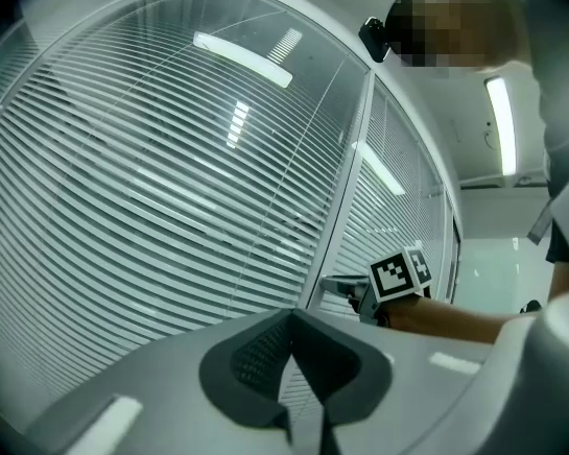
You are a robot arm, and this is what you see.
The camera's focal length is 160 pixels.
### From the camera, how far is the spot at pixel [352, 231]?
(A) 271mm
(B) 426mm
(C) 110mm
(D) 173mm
(B) 426mm

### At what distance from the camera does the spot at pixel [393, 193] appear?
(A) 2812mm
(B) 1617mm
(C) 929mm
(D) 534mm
(D) 534mm

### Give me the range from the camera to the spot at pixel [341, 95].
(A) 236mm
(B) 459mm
(B) 459mm

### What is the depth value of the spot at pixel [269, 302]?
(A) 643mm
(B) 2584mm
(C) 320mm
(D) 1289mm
(C) 320mm

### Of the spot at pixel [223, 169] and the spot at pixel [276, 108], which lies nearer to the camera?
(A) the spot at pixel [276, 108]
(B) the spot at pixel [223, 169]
(B) the spot at pixel [223, 169]

